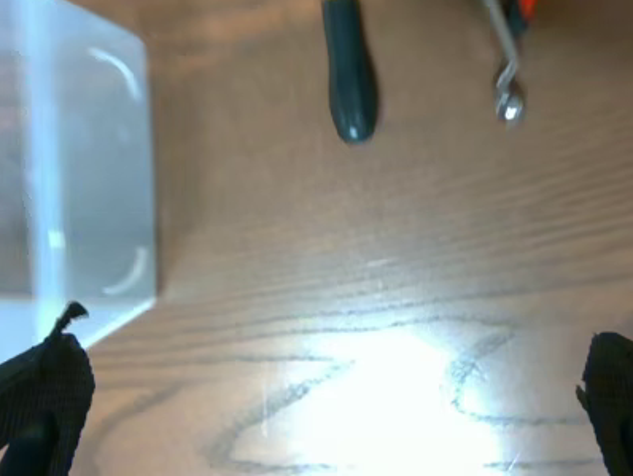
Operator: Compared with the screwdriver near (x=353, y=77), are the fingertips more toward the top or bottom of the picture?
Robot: The fingertips are closer to the bottom edge than the screwdriver near (x=353, y=77).
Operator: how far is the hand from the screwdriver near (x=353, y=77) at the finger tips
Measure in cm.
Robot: Something like 18.6cm.
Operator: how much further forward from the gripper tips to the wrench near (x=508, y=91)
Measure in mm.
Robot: Approximately 176mm.
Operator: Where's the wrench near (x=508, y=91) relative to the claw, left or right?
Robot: Going by the photo, right.
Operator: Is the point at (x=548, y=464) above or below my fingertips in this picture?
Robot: In the picture, the point at (x=548, y=464) is below the fingertips.
